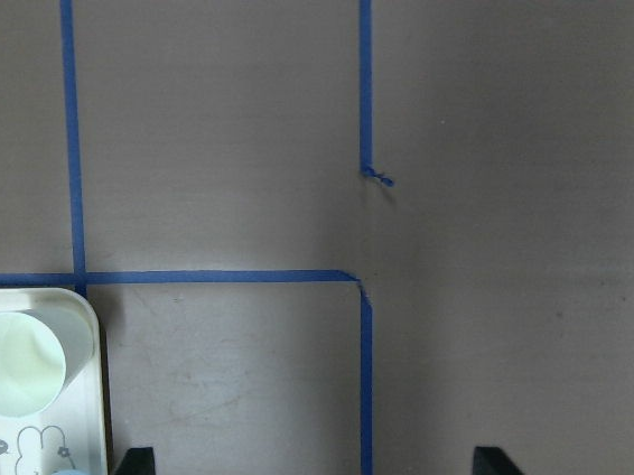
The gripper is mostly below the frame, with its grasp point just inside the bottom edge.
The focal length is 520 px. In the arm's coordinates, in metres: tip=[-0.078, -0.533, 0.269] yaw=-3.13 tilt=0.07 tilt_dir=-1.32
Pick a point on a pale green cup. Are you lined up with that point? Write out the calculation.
Pale green cup: pixel (12, 361)
Where the gripper would land: (301, 323)
Offset right in the image ≈ -0.245 m
Offset up in the image ≈ -0.027 m
Image right, in the arm's axes = (cos(yaw), sin(yaw)) = (cos(-3.13), sin(-3.13)) = (-1.000, -0.012)
Image up, in the arm's axes = (-sin(yaw), cos(yaw)) = (0.012, -1.000)
Move = offset right * image right + offset up * image up = -0.245 * (-1.000, -0.012) + (-0.027) * (0.012, -1.000) = (0.245, 0.030) m
Target = tip + move = (-0.078, -0.533) + (0.245, 0.030) = (0.167, -0.503) m
Distance to move = sqrt(0.245^2 + 0.030^2) = 0.247 m
Lined up (within 0.02 m)? 0.247 >= 0.02, so no
